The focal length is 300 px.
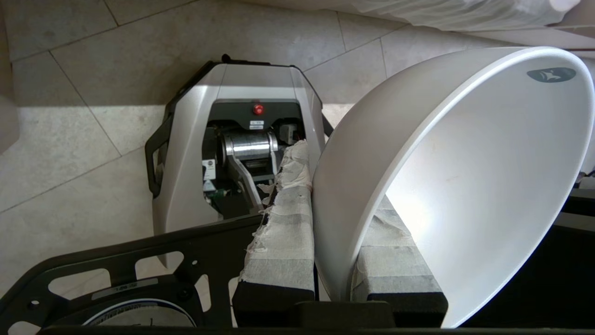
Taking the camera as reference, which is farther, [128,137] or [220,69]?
[128,137]

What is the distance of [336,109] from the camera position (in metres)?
1.276

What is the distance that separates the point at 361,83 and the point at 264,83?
602 mm

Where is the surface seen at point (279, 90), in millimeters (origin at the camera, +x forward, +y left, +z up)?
(867, 52, 237)

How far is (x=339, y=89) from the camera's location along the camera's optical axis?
1250 millimetres

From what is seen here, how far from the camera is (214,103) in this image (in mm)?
793

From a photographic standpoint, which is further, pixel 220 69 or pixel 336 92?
pixel 336 92

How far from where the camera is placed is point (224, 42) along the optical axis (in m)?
0.984

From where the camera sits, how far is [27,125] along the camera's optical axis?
32.12 inches

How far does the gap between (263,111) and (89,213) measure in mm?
656

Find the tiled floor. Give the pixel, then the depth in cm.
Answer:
(69, 163), 88.9 cm

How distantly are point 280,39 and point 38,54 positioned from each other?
0.701 metres

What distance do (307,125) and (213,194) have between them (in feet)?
1.178

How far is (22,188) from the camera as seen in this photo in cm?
85.4

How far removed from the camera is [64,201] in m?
0.912

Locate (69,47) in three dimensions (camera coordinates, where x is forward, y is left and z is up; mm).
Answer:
(803, 619, 337)

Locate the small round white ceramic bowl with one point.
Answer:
[465,185]

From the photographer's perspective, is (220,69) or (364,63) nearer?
(220,69)

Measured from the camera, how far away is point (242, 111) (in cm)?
83.5
